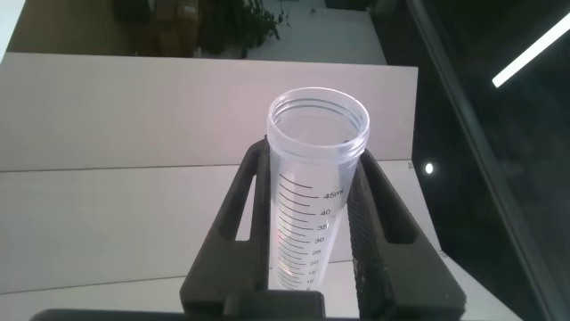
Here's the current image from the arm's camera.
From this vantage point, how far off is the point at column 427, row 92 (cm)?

approx. 373cm

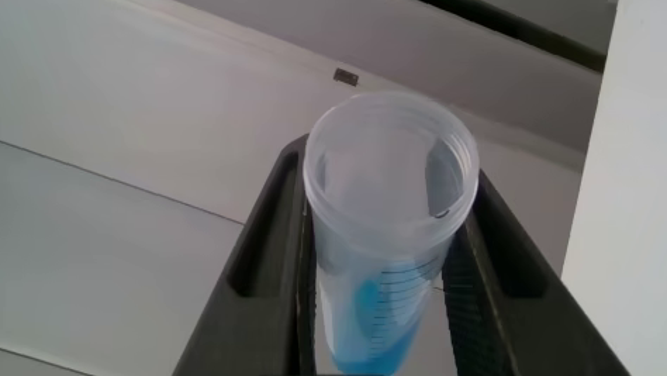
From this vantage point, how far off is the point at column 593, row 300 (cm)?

approx. 30cm

